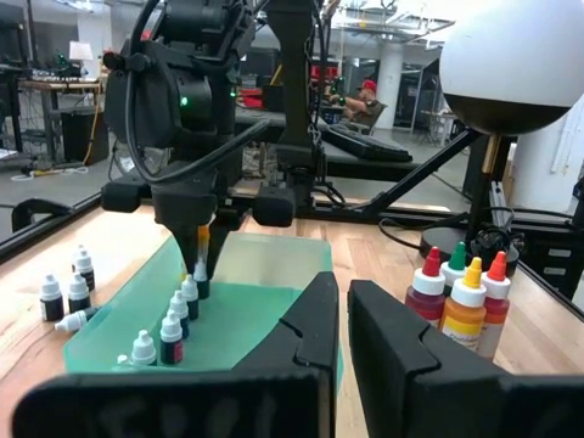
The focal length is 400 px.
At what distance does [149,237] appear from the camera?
2.286ft

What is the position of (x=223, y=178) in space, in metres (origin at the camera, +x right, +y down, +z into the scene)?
(-0.065, -0.039, 0.382)

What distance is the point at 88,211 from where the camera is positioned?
796mm

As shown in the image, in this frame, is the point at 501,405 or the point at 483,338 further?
the point at 483,338

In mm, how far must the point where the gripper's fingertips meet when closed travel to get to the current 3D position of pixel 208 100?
280

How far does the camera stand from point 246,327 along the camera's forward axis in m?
0.454

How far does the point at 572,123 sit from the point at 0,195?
492.7cm

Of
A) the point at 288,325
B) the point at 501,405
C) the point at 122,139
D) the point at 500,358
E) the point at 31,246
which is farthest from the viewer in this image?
the point at 31,246

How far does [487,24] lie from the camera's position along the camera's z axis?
58.4cm

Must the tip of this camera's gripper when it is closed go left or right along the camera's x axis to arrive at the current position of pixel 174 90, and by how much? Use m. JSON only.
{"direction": "left", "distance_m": 0.105}

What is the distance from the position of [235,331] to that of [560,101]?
582mm

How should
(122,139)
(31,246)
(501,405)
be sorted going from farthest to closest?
(31,246)
(122,139)
(501,405)

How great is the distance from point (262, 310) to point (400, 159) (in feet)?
4.191

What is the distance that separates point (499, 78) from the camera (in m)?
0.604

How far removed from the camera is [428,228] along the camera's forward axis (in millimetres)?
884

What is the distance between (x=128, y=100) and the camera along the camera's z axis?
29.8 cm

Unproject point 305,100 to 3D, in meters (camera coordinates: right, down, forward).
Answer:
(0.024, -0.202, 0.673)

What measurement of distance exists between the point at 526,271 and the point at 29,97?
4.425 m

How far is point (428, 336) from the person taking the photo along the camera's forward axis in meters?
0.069

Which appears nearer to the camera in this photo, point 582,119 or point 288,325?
point 288,325

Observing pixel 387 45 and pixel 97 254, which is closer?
pixel 97 254

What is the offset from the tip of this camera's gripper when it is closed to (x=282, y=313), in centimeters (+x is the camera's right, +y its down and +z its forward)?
(-2.6, 9.7, 38.0)

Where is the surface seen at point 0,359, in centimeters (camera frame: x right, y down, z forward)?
(-27.2, 13.1, 37.7)

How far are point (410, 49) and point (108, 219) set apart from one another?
4.395 m

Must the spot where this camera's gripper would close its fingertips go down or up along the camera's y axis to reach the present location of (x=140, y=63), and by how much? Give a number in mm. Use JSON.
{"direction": "up", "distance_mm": 130}

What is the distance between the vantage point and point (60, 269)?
1.831ft

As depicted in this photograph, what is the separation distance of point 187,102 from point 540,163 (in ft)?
15.040
